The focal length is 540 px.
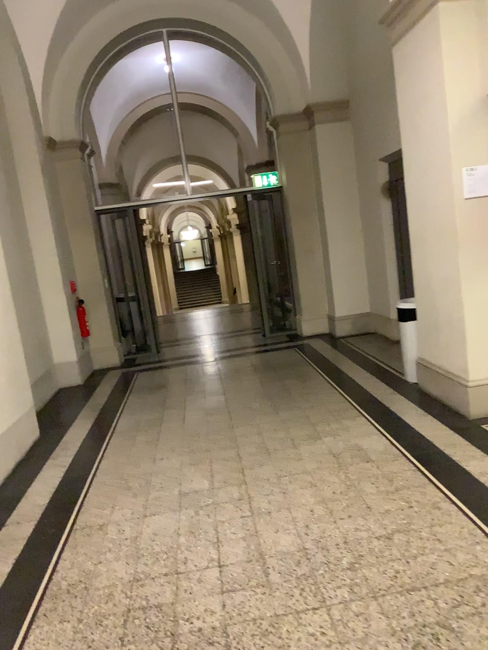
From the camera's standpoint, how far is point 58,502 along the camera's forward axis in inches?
131

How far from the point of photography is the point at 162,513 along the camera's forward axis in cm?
303

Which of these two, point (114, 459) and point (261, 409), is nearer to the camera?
point (114, 459)

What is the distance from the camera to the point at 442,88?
3.61 metres

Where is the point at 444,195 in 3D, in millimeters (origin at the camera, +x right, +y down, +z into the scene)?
(1408, -854, 3770)

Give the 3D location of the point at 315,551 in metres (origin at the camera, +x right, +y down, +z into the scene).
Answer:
(0.33, 1.08, 2.49)

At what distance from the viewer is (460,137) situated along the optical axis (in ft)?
11.8

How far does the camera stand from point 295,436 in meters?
3.92

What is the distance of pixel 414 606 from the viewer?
2049mm

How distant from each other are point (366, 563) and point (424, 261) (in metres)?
2.57

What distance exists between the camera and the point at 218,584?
2.35 meters

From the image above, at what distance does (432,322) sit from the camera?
4.25 metres

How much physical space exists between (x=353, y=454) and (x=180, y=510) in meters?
1.16

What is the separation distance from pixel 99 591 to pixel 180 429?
2.02 metres

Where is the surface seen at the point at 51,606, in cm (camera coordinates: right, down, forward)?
(-84, 126, 235)

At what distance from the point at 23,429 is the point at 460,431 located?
3.33 m

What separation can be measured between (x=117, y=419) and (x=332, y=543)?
2775 millimetres

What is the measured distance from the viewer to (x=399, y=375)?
4941 millimetres

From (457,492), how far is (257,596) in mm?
1226
